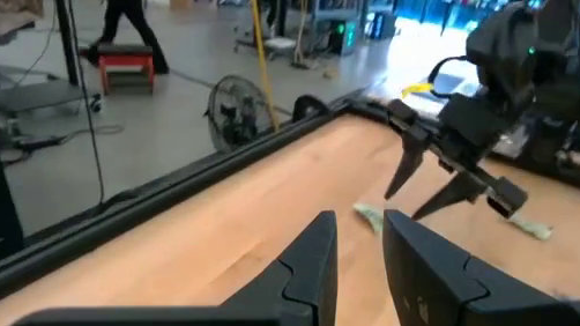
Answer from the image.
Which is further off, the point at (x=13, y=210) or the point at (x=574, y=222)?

point at (x=13, y=210)

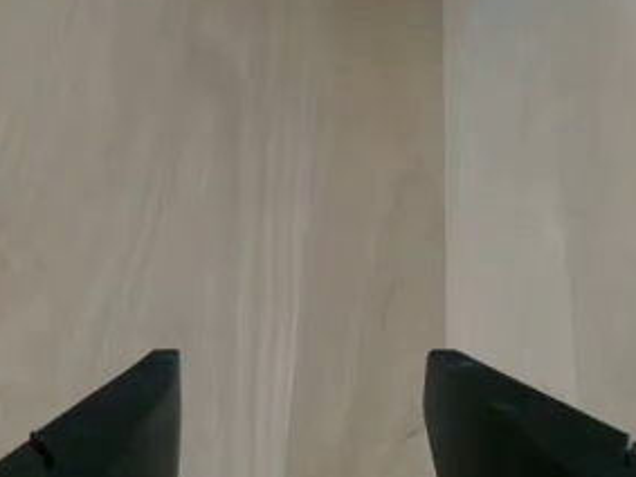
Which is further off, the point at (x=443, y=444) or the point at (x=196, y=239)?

point at (x=196, y=239)

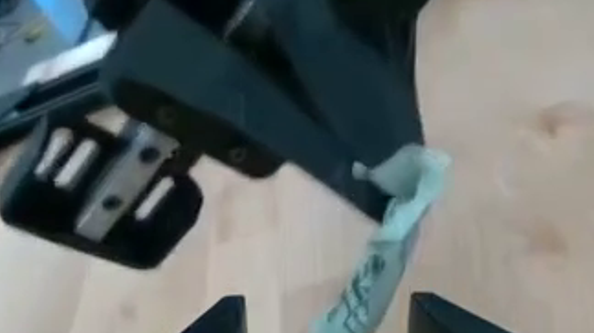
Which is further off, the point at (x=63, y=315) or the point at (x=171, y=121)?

point at (x=63, y=315)

